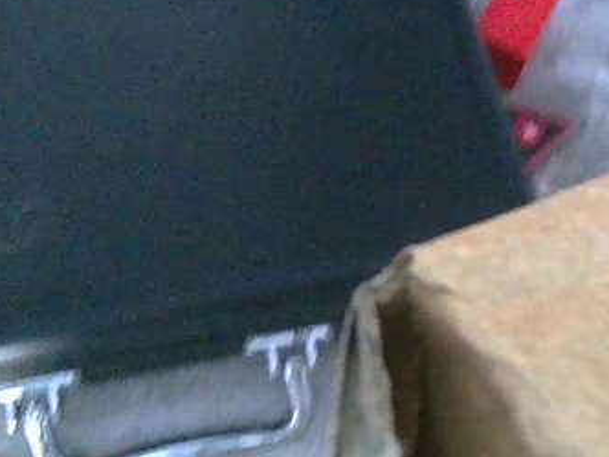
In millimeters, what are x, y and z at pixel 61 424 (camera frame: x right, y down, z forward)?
(-96, 79, 299)

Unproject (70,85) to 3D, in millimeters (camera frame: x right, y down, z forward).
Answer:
(-86, -53, 289)

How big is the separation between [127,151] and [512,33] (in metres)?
0.19

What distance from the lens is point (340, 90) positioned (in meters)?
0.29

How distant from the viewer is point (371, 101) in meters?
0.28

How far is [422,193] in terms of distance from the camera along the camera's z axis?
268 mm

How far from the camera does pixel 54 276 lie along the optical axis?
25.9 cm

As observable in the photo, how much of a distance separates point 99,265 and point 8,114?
0.07 meters

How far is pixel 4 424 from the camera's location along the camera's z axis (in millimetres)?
301

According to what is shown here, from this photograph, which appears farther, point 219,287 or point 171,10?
point 171,10

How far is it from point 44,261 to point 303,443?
0.12 m

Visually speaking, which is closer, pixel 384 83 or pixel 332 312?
pixel 332 312

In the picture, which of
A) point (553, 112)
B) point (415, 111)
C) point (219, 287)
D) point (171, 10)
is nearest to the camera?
point (219, 287)

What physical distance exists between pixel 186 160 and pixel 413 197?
0.09 m

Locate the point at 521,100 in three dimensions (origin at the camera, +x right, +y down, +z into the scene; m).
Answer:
(0.112, -0.066, 0.361)

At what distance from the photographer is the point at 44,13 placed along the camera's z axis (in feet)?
0.99

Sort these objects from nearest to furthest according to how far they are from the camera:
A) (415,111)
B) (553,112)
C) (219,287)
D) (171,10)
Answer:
(219,287) → (415,111) → (171,10) → (553,112)

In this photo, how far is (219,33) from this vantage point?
0.30 metres

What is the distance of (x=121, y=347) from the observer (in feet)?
0.85

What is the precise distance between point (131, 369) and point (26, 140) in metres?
0.09

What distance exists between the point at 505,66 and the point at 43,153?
0.695 feet

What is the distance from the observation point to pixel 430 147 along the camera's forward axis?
0.904 feet

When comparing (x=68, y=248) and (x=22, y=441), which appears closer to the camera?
(x=68, y=248)
